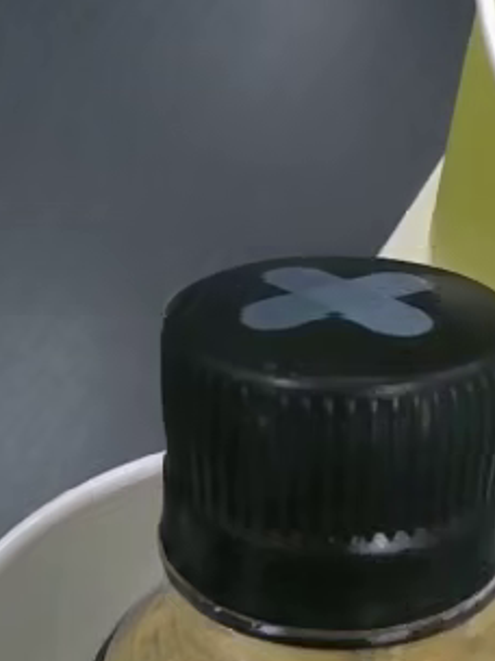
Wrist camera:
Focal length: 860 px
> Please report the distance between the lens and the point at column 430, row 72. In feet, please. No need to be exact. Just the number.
4
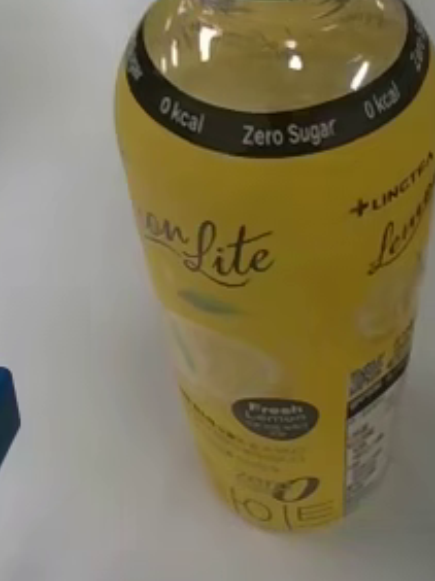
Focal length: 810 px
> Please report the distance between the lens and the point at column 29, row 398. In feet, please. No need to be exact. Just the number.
1
